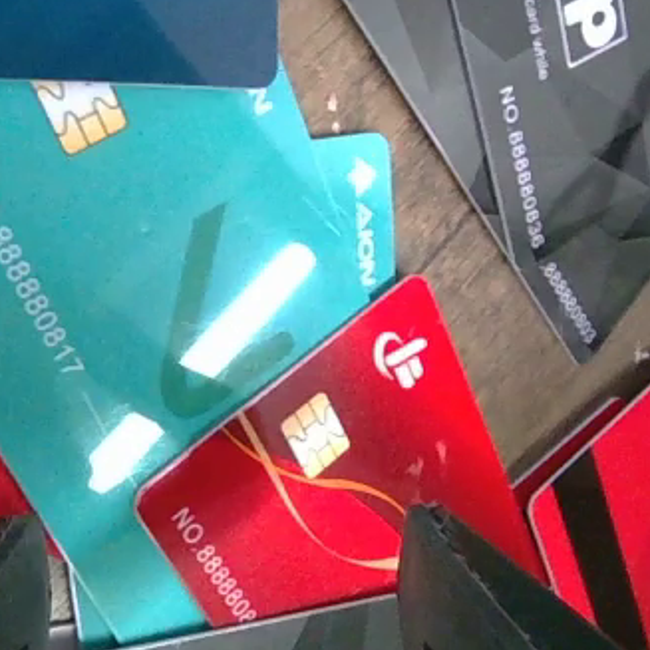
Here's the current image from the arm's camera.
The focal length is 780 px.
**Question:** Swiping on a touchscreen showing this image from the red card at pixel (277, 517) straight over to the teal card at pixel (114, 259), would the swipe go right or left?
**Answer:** Left

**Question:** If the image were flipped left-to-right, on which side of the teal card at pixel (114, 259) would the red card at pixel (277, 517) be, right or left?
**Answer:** Left

